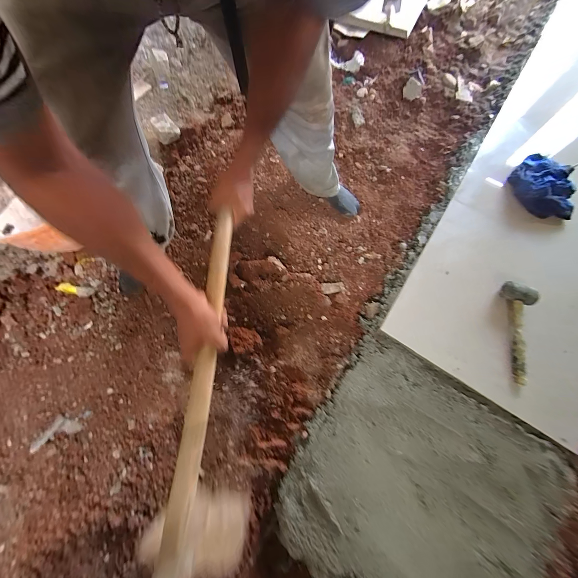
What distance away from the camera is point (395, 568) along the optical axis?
571mm

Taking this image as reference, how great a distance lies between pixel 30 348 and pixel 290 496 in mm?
830

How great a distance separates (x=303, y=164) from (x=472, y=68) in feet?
3.652

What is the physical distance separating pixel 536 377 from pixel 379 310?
522 millimetres

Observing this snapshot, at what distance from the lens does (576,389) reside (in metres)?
0.722

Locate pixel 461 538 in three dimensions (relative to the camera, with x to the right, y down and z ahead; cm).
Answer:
(40.6, 58.5, 59.0)

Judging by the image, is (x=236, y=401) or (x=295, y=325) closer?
(x=236, y=401)

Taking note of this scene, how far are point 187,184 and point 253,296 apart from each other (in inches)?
20.80

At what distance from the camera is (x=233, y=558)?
0.417 meters

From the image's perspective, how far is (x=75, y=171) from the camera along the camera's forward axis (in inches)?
11.89

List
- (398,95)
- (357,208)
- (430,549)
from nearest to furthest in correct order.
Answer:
(430,549) < (357,208) < (398,95)

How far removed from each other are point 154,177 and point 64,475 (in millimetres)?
771

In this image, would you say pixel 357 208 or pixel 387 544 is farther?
pixel 357 208

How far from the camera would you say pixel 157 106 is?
109.0 centimetres

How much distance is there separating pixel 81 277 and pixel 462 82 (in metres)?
1.763

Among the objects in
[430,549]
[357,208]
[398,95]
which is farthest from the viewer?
[398,95]

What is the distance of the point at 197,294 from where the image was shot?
422mm

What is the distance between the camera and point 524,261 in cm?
85.9

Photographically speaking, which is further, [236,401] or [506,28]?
[506,28]

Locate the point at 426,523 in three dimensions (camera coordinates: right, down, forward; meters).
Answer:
(0.329, 0.561, 0.600)

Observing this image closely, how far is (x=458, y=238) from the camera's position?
1075mm

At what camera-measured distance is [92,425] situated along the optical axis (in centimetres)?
66.1

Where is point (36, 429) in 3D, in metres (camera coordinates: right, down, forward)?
(-0.647, 0.360, 0.643)
